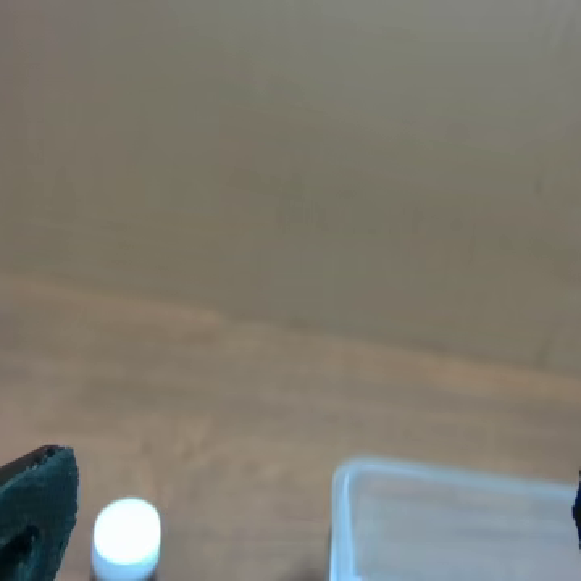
- shift to point the jaws at the white cap near column 126, row 526: left 3.6 in / down 5.2 in
- TCP approach offset of the white cap near column 126, row 526: 3.8 in
